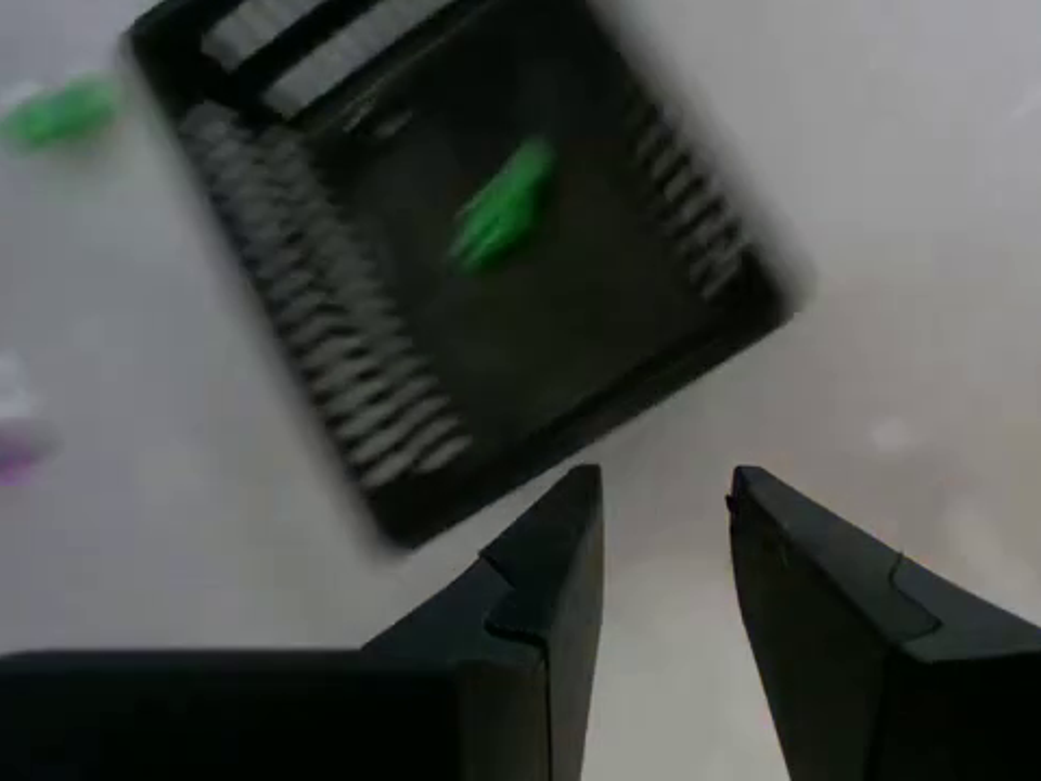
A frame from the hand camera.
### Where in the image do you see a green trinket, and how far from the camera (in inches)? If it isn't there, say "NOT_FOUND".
(502, 207), 8.0 inches

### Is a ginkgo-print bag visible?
no

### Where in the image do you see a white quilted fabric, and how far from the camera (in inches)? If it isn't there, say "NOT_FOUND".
NOT_FOUND

